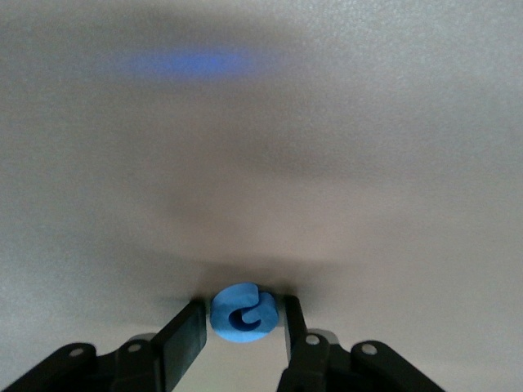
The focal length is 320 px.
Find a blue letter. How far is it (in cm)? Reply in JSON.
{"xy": [243, 312], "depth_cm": 14.5}
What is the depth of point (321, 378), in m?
0.088
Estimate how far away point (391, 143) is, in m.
0.117
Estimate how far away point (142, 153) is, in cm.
11.4
